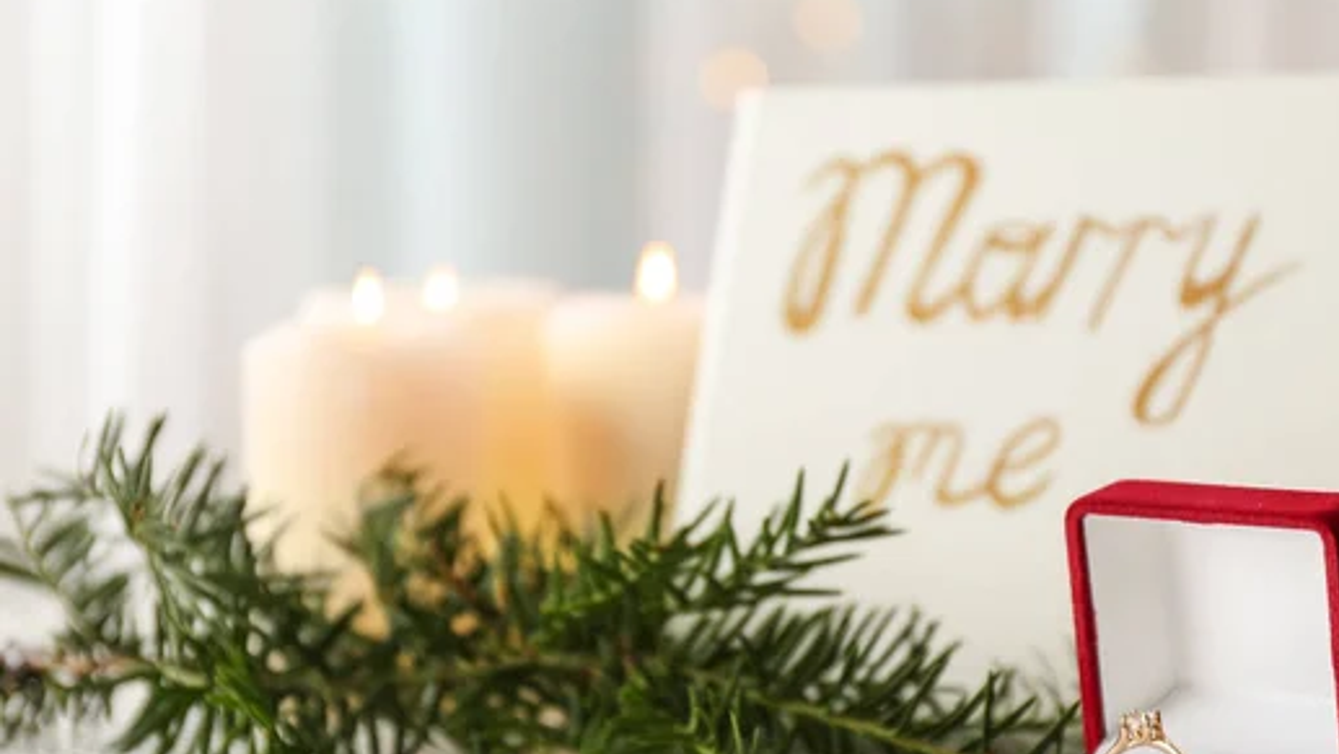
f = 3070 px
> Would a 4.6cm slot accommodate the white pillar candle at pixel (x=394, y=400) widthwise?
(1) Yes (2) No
(2)
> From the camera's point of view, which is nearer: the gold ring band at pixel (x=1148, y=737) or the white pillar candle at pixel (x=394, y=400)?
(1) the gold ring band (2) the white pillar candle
(1)
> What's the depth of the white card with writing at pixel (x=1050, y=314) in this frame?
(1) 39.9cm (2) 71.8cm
(2)
